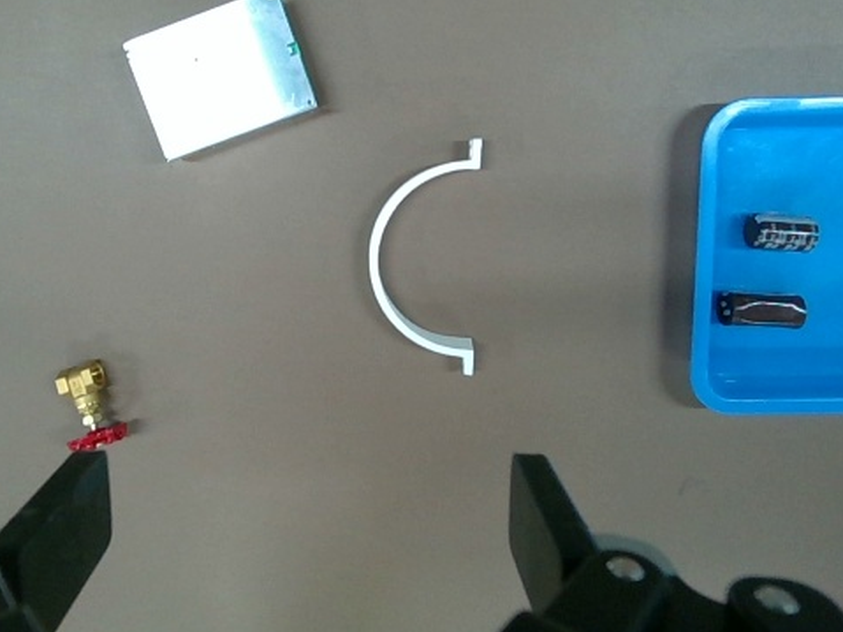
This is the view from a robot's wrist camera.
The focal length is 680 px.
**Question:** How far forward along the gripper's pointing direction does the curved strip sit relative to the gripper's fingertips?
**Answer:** about 41.0 centimeters

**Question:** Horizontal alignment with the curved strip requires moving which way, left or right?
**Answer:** right

